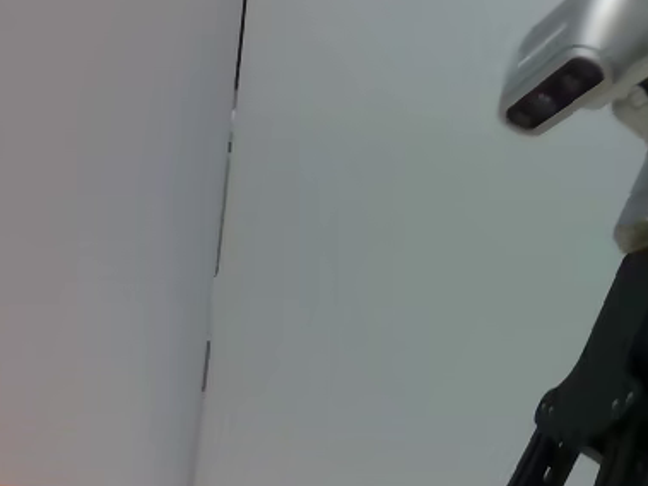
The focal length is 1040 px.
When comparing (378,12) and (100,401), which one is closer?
(100,401)

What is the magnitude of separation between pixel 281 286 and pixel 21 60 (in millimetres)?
324

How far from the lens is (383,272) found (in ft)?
2.857

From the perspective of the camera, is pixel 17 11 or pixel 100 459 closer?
pixel 17 11

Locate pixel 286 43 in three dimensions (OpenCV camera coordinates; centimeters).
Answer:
(-3.2, -17.3, 91.6)

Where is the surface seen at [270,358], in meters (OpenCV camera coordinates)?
(-0.045, 0.099, 0.896)

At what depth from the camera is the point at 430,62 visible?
0.873m

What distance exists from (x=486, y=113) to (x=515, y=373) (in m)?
0.214

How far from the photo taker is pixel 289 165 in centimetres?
90.6

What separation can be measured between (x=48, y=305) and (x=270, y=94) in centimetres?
30.9

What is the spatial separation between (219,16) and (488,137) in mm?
248

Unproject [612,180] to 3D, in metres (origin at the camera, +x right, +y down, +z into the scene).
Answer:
(0.229, -0.050, 0.816)

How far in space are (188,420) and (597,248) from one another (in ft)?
1.222

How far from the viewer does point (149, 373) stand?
828mm

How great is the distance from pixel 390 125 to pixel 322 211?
0.306 feet

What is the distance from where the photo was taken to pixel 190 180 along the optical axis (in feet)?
2.846

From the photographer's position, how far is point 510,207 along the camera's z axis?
84.1 centimetres

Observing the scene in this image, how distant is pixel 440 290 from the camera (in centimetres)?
85.4

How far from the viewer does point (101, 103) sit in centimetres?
73.5

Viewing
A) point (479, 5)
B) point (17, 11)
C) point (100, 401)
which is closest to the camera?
point (17, 11)

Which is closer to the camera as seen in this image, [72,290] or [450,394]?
[72,290]

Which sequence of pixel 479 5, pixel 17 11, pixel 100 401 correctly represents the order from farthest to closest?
pixel 479 5, pixel 100 401, pixel 17 11

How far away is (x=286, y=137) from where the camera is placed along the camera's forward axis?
90.9 cm
